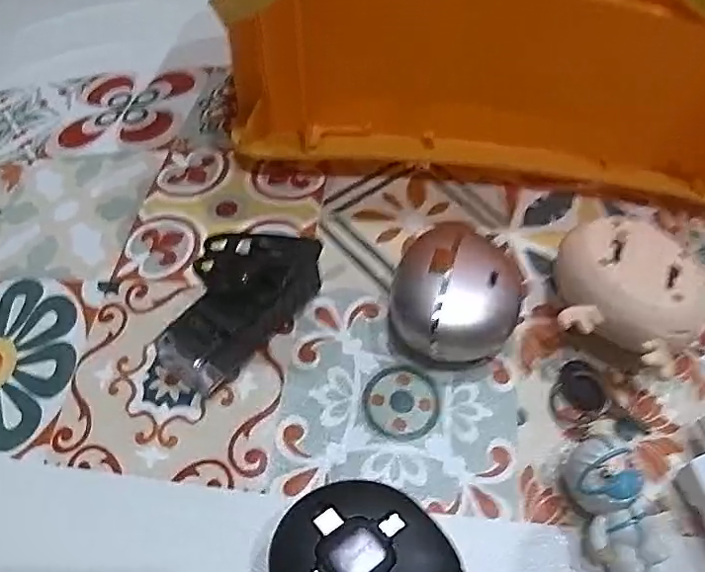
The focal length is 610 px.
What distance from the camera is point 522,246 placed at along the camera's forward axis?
0.941 ft

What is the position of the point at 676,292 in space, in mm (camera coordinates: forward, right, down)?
(224, 131, -4)

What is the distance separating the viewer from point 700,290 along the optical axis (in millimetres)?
230

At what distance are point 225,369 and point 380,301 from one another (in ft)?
0.24

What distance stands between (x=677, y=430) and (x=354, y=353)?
140 millimetres

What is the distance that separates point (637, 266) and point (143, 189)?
0.801ft

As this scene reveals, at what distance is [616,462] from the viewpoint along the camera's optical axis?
18.7cm

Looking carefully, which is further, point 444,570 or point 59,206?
point 59,206

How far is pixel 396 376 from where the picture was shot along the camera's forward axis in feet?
0.78

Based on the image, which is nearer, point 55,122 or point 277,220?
point 277,220

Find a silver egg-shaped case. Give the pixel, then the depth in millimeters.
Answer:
[455, 304], 226 millimeters

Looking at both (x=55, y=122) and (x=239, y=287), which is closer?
(x=239, y=287)

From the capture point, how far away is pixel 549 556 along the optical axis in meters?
0.19

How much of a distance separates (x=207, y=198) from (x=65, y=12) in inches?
14.29

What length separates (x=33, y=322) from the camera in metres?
0.26

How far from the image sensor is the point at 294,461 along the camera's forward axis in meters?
0.21

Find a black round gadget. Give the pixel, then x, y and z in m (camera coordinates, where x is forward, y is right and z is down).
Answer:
(364,569), at (0.163, 0.004, 0.082)

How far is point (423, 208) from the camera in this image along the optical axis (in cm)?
30.1

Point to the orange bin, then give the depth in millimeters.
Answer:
[484, 61], 270 millimeters

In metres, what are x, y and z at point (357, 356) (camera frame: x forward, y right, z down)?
(0.243, 0.002, 0.028)
